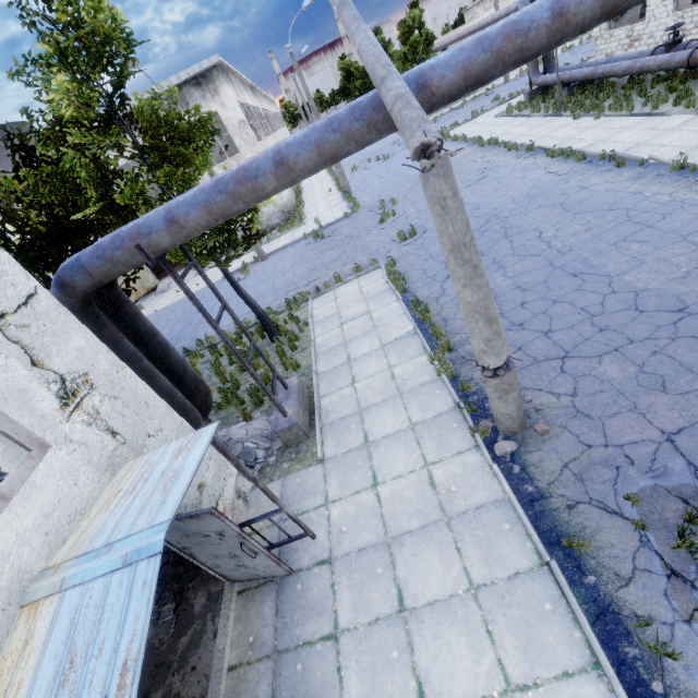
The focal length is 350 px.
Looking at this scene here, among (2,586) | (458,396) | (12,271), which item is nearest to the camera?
(2,586)

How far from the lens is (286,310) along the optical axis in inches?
556

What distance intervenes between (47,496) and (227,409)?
6587 millimetres

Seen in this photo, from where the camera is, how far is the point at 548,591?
4320mm

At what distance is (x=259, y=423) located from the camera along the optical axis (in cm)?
899

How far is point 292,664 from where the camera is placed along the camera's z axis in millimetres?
4859

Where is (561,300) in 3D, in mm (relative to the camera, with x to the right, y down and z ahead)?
(4905, -1122, 8070)

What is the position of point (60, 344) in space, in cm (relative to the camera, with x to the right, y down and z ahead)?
(-398, -7, 481)

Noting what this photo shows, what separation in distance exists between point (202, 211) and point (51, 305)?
2.50 meters

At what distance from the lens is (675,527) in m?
4.16

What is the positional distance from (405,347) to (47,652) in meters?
7.85

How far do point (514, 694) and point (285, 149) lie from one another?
23.8 ft

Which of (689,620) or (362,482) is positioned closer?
(689,620)

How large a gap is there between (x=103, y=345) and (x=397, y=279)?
8595mm

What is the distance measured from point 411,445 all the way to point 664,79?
21.3m

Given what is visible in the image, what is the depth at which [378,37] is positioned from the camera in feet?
146

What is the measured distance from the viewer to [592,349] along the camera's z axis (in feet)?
22.0

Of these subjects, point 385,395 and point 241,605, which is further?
point 385,395

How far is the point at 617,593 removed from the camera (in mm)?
4051

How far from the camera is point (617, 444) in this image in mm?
5254

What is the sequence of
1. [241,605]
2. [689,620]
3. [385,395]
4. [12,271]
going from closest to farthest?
[689,620] → [12,271] → [241,605] → [385,395]

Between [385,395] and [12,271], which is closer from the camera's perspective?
[12,271]

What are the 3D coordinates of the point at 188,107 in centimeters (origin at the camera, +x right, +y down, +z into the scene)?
(-1008, -1513, 2186)
